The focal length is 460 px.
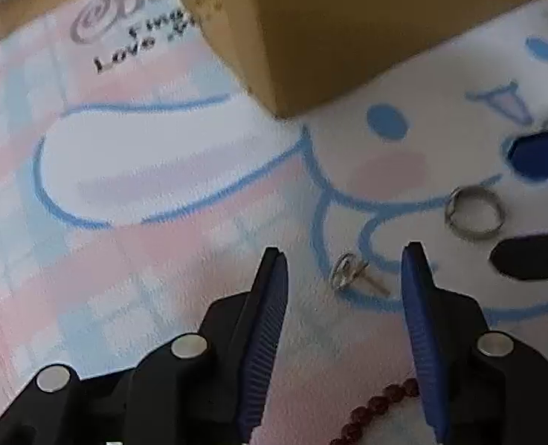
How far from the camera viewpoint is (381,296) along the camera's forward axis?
139 mm

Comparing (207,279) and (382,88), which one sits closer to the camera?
(207,279)

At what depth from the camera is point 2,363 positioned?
0.146 metres

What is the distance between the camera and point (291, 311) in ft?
0.464

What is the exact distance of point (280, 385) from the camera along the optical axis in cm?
13.1

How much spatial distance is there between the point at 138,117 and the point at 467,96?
14.0 centimetres

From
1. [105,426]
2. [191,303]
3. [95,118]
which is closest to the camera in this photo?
[105,426]

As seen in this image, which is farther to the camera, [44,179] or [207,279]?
[44,179]

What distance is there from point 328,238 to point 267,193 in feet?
0.093

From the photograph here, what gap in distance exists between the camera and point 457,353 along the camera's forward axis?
0.259ft

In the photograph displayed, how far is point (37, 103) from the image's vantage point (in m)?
0.209

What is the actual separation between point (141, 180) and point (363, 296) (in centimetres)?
9.5

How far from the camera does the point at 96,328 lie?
148 millimetres

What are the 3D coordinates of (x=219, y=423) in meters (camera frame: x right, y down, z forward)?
(-0.010, 0.034, 0.072)

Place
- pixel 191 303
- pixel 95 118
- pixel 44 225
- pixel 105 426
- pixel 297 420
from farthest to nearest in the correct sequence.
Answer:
pixel 95 118 → pixel 44 225 → pixel 191 303 → pixel 297 420 → pixel 105 426

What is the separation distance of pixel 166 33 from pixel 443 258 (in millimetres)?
175

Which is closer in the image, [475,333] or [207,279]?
[475,333]

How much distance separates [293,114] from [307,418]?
0.360 ft

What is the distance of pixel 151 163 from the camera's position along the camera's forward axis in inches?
7.01

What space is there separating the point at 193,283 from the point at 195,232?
0.063ft

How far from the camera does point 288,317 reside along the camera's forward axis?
0.141 metres

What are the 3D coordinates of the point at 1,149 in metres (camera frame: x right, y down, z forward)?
(-0.138, -0.030, 0.198)

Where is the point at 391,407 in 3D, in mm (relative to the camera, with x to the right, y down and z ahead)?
(32, 54, 122)
